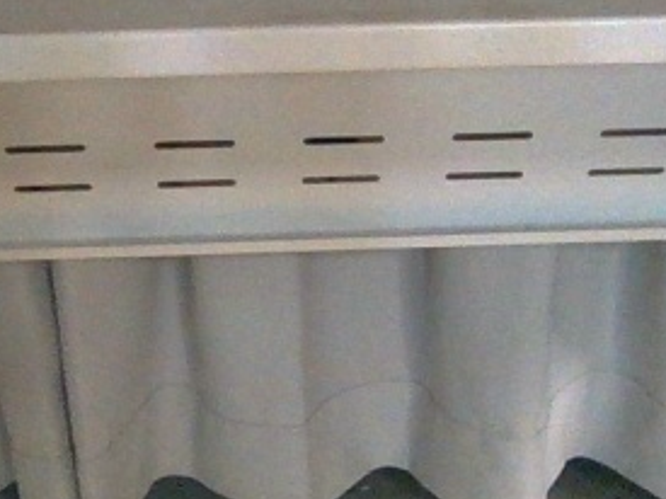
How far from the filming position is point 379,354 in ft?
2.388

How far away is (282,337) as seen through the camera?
71.7 cm

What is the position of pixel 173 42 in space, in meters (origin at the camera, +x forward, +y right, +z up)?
(0.414, -0.070, 0.090)

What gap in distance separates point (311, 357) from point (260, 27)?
0.367 metres

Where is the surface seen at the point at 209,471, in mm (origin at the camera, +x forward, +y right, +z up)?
(710, -93, -165)

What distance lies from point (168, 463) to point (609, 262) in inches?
14.59

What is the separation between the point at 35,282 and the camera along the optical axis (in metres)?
0.655

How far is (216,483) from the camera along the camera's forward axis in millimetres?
706

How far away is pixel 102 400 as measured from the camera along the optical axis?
65.1 cm

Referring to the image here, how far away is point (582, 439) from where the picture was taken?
26.42 inches

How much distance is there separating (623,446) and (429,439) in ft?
0.414

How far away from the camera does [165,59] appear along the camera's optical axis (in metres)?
0.419

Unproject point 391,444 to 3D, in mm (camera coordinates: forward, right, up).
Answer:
(701, 40, -140)

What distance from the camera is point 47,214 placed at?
1.723 ft

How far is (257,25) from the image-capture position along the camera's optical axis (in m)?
0.407

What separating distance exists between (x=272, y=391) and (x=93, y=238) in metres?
0.217
